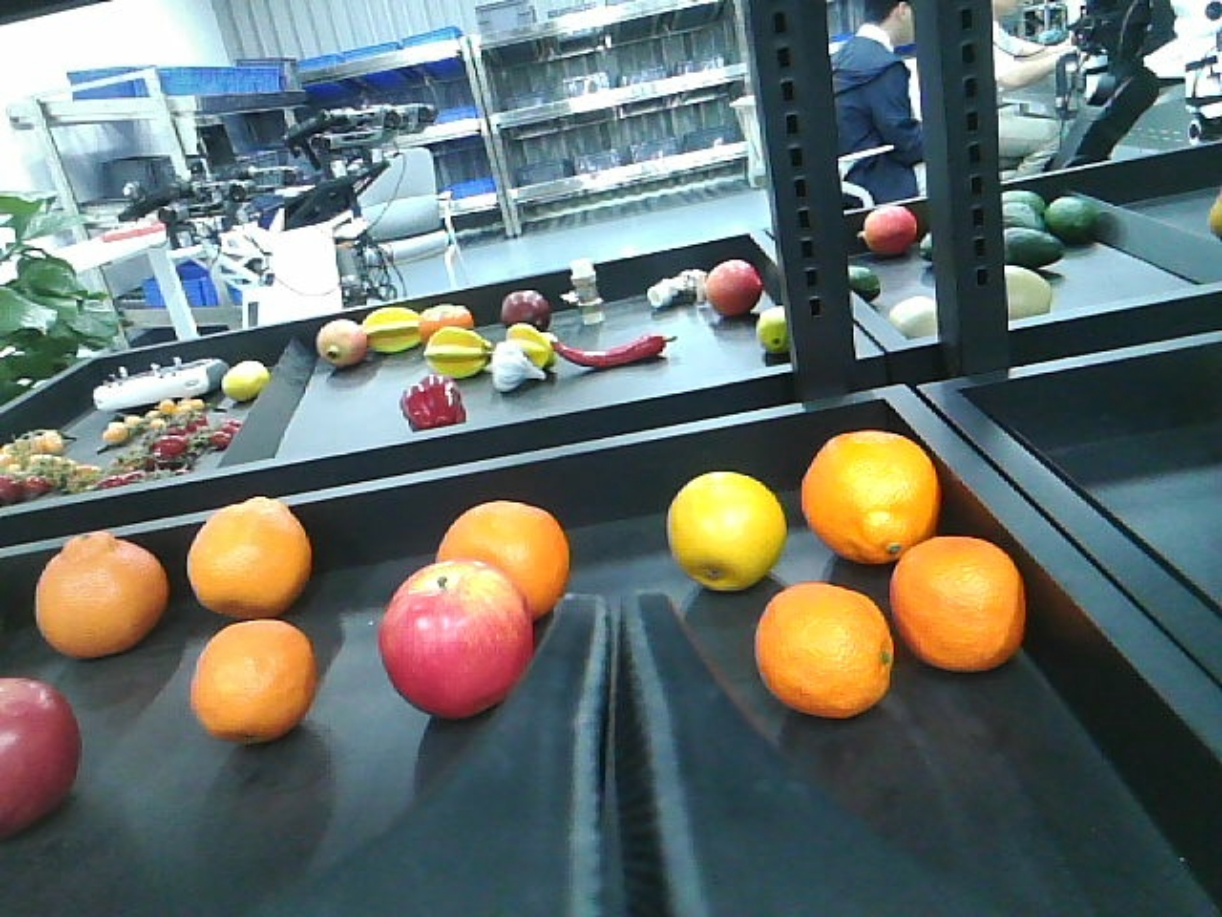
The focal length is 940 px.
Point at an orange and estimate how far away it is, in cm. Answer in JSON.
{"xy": [104, 591], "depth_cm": 74.2}
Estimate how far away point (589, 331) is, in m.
1.432
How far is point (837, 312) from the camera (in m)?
0.796
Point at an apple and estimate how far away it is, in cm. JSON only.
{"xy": [455, 631], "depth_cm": 56.3}
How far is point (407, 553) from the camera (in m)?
0.834
